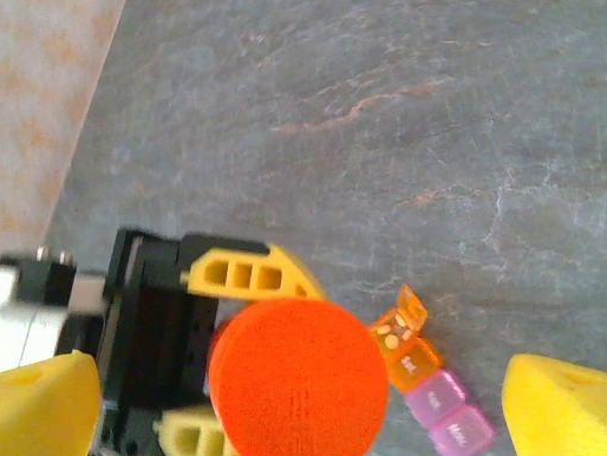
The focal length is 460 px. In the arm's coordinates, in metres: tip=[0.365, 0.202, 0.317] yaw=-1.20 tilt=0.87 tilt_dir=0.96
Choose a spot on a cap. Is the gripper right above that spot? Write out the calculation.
Cap: pixel (298, 390)
Where the gripper would land: (529, 330)
Gap right in the picture ~ -0.023 m
Gap up in the picture ~ -0.008 m
Picture right, in the arm's axes = (cos(yaw), sin(yaw)) = (cos(-1.20), sin(-1.20)) = (0.362, -0.932)
Picture up, in the arm's axes = (-sin(yaw), cos(yaw)) = (0.932, 0.362)
Move = gap right * picture right + gap up * picture up = -0.023 * (0.362, -0.932) + (-0.008) * (0.932, 0.362) = (-0.016, 0.019) m
Target = tip + move = (0.365, 0.202) + (-0.016, 0.019) = (0.349, 0.221) m
Length of the move = sqrt((-0.016)**2 + 0.019**2) = 0.025 m
Lined up (within 0.02 m)? 0.025 >= 0.02, so no
